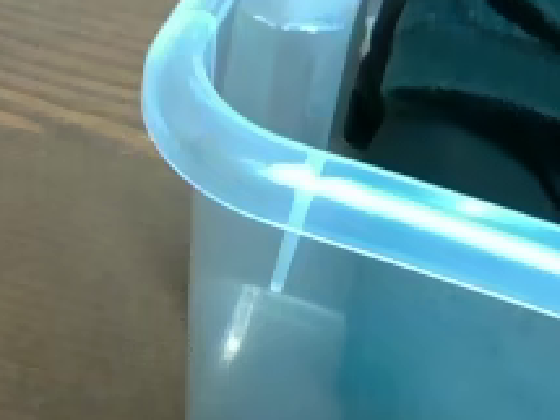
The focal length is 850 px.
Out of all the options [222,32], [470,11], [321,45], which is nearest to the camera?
[222,32]

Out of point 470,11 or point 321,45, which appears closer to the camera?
point 470,11

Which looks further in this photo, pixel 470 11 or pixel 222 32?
pixel 470 11

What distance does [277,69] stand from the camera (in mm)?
220

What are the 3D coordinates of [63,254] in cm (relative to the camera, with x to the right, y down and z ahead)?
(-7.3, 1.5, 27.9)

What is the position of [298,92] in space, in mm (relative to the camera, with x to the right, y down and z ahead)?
(4, -31, 229)

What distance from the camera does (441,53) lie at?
0.642 ft

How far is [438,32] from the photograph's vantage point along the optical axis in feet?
0.65

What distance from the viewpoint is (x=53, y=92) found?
0.33 metres

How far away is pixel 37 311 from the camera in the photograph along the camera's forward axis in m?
0.26

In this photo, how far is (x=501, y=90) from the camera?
0.19 meters

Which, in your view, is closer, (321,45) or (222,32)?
(222,32)

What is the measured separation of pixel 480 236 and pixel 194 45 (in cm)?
5.4

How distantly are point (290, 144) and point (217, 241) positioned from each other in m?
0.04

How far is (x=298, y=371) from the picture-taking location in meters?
0.18

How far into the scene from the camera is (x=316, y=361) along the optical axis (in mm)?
172

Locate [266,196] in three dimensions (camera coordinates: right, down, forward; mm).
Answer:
(-2, -2, 124)

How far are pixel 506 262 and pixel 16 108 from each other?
0.25 m

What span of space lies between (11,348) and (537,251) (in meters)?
0.18

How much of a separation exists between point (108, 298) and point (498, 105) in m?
0.14

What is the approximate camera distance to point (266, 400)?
0.19 m

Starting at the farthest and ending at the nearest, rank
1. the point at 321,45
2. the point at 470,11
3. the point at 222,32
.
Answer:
the point at 321,45
the point at 470,11
the point at 222,32
